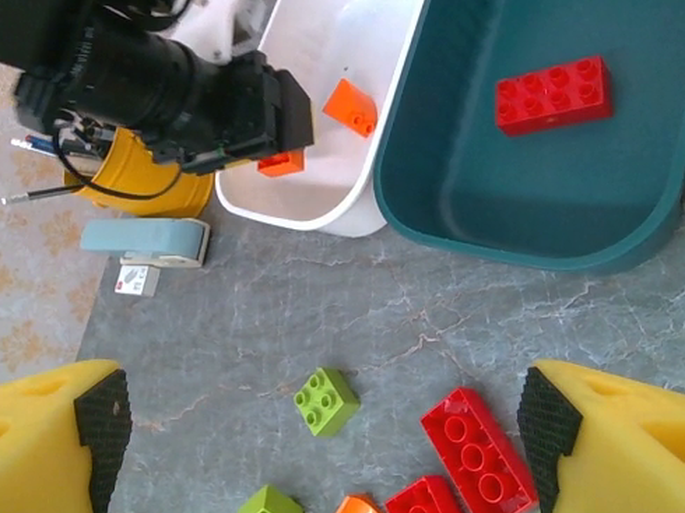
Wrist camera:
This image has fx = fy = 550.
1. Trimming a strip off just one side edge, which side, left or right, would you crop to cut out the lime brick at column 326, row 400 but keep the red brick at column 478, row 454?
left
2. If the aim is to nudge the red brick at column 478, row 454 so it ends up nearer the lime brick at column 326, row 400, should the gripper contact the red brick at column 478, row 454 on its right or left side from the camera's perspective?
right
